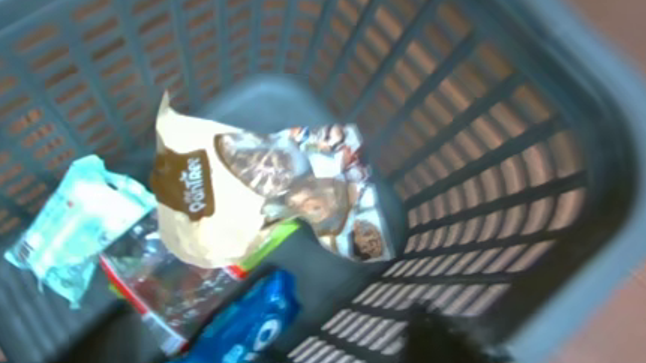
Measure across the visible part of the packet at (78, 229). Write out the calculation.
Physical size ≈ 11.0 cm
Edges: (39, 281), (120, 175)
Size in pixels = sqrt((120 - 39)^2 + (281 - 175)^2) = 133 px
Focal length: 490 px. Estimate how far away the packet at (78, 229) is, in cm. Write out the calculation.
Distance from the camera = focal length * physical size / size in pixels = 490 * 11.0 / 133 = 40.5 cm
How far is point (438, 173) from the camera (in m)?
0.382
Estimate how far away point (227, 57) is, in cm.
43.5
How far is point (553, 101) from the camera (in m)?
0.265
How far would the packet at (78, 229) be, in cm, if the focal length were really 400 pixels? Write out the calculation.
Distance from the camera = focal length * physical size / size in pixels = 400 * 11.0 / 133 = 33.1 cm
